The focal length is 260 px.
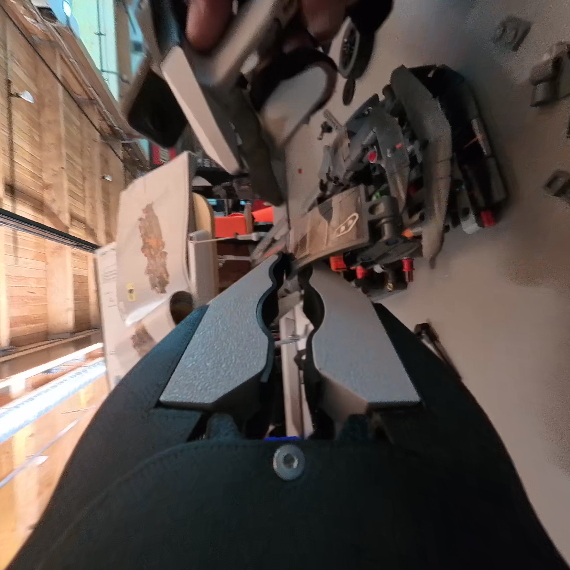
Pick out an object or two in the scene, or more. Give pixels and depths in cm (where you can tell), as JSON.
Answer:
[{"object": "grey lego model", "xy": [418, 172]}, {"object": "pale table", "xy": [519, 340], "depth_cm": 12.5}, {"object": "instruction booklet", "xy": [153, 239], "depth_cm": 41.0}, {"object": "black tyre", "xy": [351, 48], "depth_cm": 23.0}]

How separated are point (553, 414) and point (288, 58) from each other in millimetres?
224

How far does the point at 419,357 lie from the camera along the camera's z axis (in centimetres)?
7.4

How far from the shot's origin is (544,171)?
109 millimetres

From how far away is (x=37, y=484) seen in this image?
3268mm

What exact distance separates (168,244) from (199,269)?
0.075 metres

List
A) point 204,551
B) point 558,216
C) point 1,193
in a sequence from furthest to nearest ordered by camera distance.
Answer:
point 1,193 > point 558,216 > point 204,551

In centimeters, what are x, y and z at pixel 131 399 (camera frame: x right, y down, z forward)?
(-3.7, 2.8, 6.5)

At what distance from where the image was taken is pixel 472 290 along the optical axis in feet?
0.482

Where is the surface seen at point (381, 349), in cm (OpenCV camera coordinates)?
(2.9, 1.9, 7.6)

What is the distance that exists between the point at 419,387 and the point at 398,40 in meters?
0.249

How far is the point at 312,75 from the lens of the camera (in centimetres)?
13.8

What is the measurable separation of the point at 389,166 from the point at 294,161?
1.252 ft

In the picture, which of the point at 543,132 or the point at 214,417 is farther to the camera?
the point at 543,132

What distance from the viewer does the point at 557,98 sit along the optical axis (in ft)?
0.334

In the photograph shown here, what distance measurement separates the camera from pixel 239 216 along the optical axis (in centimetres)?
185.3

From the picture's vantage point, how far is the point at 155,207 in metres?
0.414

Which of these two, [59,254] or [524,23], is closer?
[524,23]
